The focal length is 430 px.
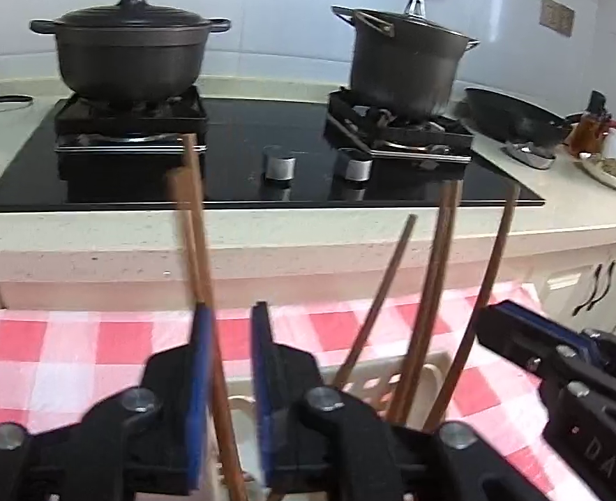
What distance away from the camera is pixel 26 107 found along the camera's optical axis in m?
0.67

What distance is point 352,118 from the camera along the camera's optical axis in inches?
27.78

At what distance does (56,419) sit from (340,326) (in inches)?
12.09

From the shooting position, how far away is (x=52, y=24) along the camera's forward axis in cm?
45.3

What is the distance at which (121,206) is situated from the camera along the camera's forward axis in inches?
16.73

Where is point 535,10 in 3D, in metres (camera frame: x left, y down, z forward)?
(-0.725, -0.684, 1.022)

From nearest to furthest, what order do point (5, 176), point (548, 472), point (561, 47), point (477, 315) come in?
point (477, 315), point (548, 472), point (5, 176), point (561, 47)

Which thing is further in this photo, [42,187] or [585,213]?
[585,213]

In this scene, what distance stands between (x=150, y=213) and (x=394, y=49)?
0.46 meters

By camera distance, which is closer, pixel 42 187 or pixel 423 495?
pixel 423 495

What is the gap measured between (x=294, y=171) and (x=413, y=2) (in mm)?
374

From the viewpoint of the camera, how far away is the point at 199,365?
3.47 inches

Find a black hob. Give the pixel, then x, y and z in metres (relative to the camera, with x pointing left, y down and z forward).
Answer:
(268, 178), at (0.048, -0.089, 0.530)

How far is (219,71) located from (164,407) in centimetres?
91.3

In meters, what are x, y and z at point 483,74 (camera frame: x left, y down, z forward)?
(-0.522, -0.480, 1.088)

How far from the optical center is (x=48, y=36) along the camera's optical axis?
696 mm

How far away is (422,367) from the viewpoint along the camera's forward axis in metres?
0.23

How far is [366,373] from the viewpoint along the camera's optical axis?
9.30 inches
